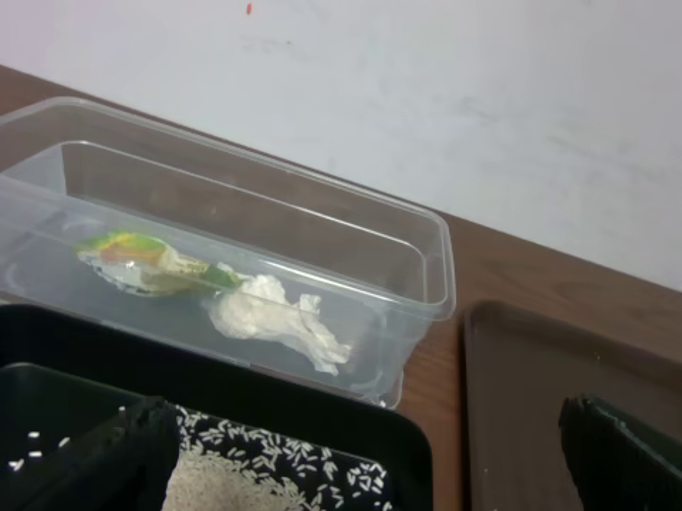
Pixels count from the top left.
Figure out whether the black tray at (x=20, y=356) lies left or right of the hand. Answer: The answer is left.
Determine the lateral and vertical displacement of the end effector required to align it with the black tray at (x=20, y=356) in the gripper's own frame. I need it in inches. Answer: Move 8.0 in left and 3.9 in down.
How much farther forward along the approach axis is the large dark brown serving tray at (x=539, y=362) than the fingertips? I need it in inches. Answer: Roughly 10.5 in ahead of the tips.
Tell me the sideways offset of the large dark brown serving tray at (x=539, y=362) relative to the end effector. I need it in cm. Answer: Best guess: 15.8 cm right.
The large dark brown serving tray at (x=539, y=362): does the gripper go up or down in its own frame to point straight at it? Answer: Move the gripper down.
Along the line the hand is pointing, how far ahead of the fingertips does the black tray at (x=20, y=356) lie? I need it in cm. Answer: Something like 14.4 cm.
